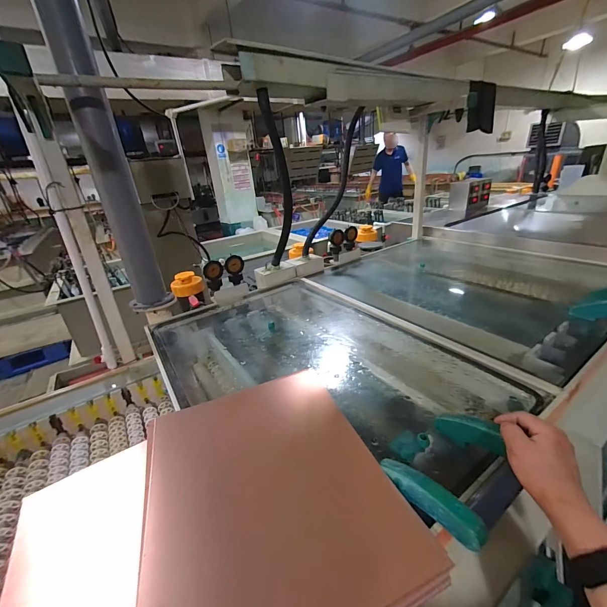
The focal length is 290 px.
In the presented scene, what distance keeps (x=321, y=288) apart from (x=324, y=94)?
0.703 meters

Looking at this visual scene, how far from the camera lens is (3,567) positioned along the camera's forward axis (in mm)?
551

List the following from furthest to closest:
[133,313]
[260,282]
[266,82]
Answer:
[260,282] → [133,313] → [266,82]

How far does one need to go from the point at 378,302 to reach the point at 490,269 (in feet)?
2.991

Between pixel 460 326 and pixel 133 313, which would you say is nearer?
pixel 460 326

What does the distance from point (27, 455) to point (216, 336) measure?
579 mm

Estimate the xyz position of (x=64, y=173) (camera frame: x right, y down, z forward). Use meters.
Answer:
(-0.667, -0.362, 0.813)

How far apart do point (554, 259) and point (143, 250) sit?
1695mm

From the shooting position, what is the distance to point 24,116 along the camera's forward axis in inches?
30.07

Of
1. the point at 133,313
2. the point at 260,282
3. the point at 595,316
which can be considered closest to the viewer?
the point at 595,316

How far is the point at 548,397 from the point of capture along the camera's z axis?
564 mm

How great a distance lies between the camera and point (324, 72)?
3.352 ft

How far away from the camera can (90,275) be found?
2.964 ft

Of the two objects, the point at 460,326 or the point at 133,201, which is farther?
the point at 133,201

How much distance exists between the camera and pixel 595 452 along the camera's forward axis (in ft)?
2.103

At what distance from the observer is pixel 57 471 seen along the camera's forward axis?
2.406 feet

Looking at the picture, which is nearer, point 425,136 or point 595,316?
point 595,316

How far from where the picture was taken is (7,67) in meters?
0.543

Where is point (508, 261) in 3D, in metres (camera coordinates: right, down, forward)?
(1.021, -0.209, 1.455)

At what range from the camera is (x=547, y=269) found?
4.250 ft

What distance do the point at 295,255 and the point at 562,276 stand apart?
122.5cm

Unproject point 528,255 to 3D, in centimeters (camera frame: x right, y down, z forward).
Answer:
(106.0, -22.8, 137.2)

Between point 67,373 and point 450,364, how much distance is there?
90.69 inches
